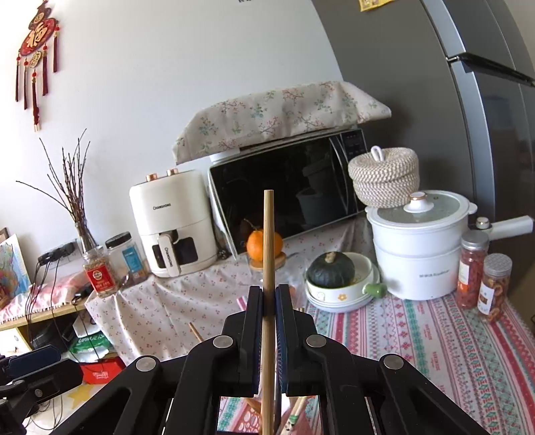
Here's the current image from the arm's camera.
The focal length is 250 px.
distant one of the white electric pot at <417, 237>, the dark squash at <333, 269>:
The dark squash
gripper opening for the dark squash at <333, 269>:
10.4 centimetres
